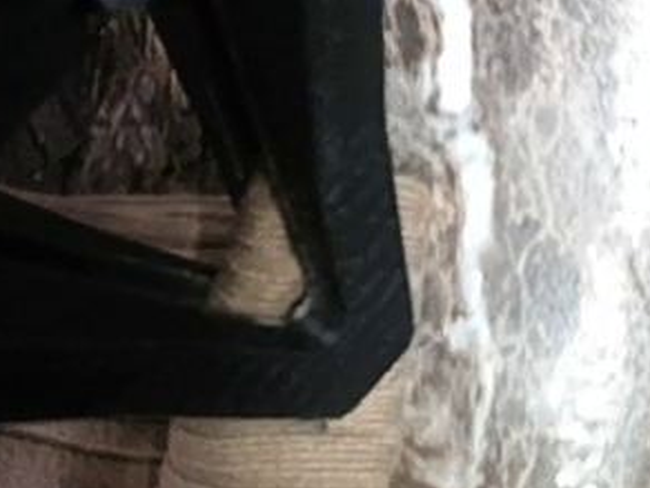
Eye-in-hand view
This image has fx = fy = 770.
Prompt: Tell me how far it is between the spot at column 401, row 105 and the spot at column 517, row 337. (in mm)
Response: Straight line: 37 millimeters.

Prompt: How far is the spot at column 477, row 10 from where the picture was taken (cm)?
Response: Roughly 10.6 centimeters.

